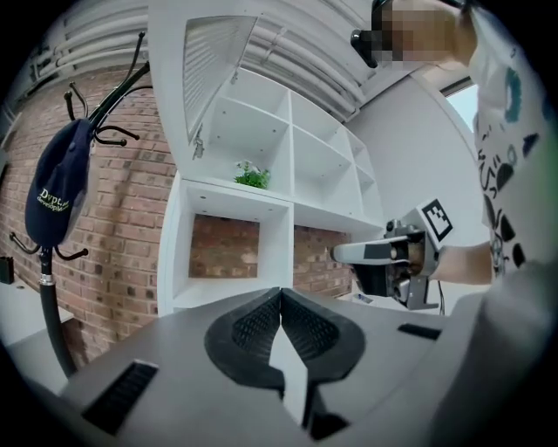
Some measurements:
Input: Depth estimate for the spot at x=282, y=113, please.
Output: It's 51 cm away.
Input: Range to the spot at x=343, y=124?
Output: 138 cm, roughly.
Input: Check if the spot at x=388, y=304 is closer to camera than the spot at x=190, y=113. Return a boolean.
Output: false
Input: What's the length of the vector from the spot at x=166, y=247 to the spot at x=190, y=113?
Output: 25 cm or so.
Input: How far off is the spot at x=388, y=304 from the spot at x=343, y=124?
Output: Around 200 cm.
Input: I'd like to know the distance between the spot at x=173, y=141 and the spot at x=282, y=113.
Output: Around 57 cm, point to point.
Input: From the camera, how far is the spot at x=166, y=247?
Output: Maybe 20 cm.
Input: Find which of the spot at x=225, y=203 and the spot at x=173, y=141 lies farther from the camera.
Output: The spot at x=225, y=203 is the more distant one.
